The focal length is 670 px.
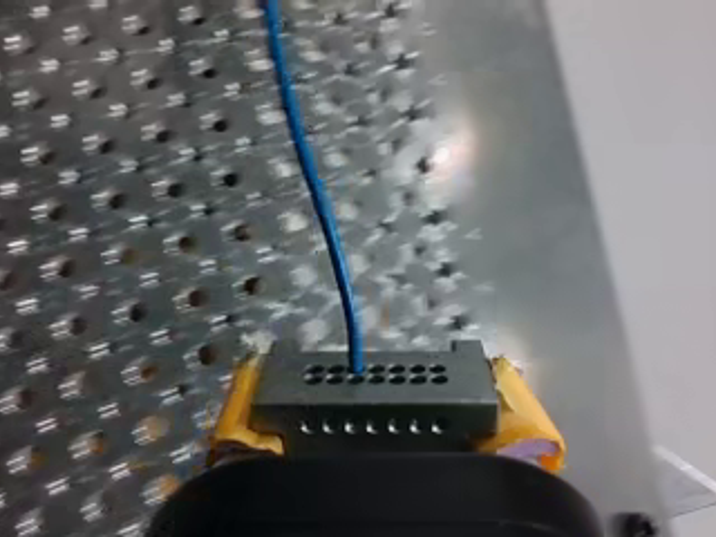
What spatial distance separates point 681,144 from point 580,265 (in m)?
0.07

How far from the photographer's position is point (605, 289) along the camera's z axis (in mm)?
253

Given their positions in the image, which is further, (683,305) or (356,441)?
(683,305)

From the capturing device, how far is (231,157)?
24.3cm

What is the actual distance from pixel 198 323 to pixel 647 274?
17.2 cm

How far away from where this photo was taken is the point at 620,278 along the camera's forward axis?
0.26m

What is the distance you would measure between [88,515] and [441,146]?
177mm

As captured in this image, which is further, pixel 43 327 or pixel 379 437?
pixel 43 327

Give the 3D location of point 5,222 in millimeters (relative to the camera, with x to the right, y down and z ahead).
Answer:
(-119, -15, 231)

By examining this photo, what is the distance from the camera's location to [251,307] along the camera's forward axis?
0.24 metres

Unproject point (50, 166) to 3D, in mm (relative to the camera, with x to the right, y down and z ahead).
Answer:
(-106, -35, 235)

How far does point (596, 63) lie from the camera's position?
0.887 ft

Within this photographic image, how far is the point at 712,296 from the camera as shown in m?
0.27

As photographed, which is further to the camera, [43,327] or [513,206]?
[513,206]

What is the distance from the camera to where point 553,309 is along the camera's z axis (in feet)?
0.82

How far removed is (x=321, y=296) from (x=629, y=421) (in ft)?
0.40

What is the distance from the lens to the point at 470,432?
0.376ft

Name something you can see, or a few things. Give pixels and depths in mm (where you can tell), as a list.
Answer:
- blue cable (318,202)
- black connector (377,388): 118 mm
